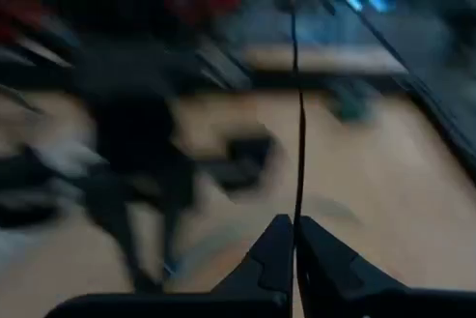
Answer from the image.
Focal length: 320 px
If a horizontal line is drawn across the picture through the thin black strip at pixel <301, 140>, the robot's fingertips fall below it.
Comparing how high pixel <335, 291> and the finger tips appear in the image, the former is lower.
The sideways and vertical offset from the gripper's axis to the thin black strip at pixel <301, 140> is 1.9 in to the right and 2.1 in down.
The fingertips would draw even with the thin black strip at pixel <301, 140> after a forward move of 12.7 in.
